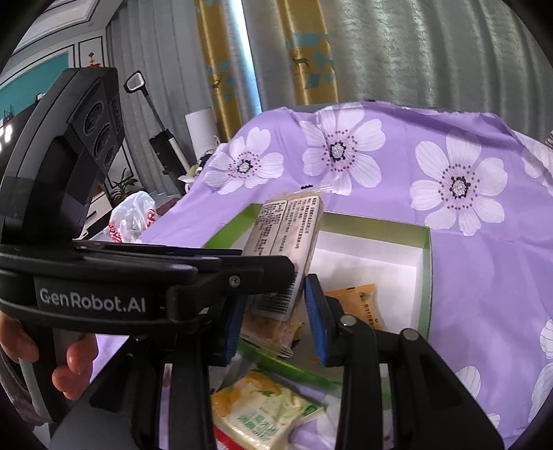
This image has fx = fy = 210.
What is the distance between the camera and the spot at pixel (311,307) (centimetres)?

Somewhere near 9.2 cm.

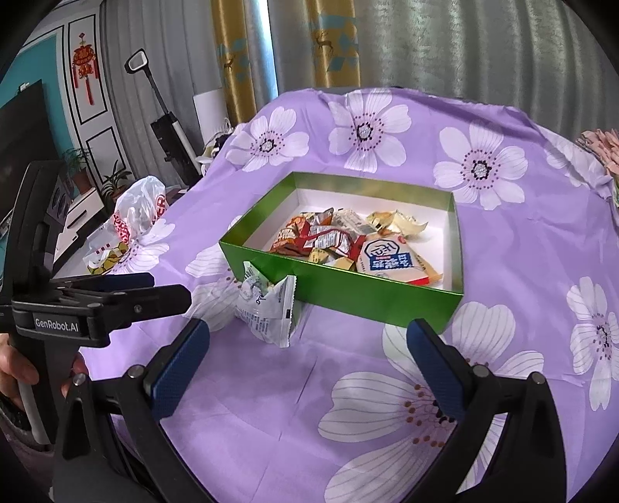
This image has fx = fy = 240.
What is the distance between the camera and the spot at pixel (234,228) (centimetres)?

Somewhere near 28.8 cm.

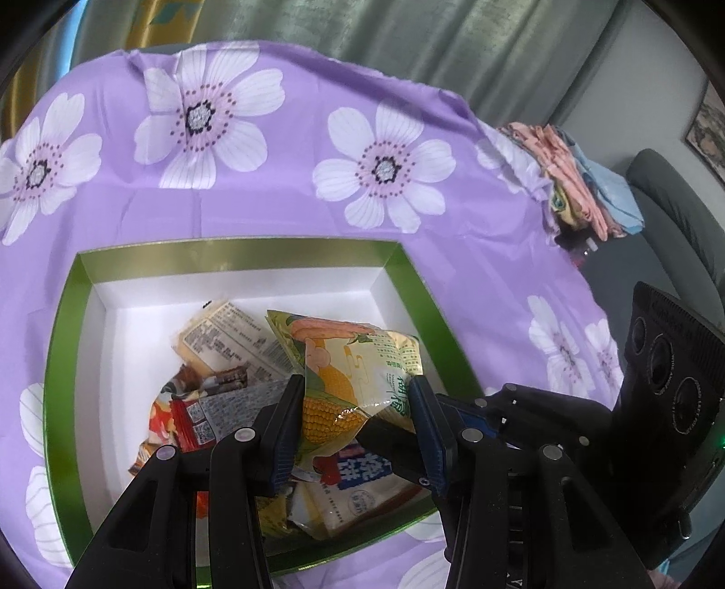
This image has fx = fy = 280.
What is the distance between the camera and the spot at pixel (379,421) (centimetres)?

Somewhere near 10.2 cm.

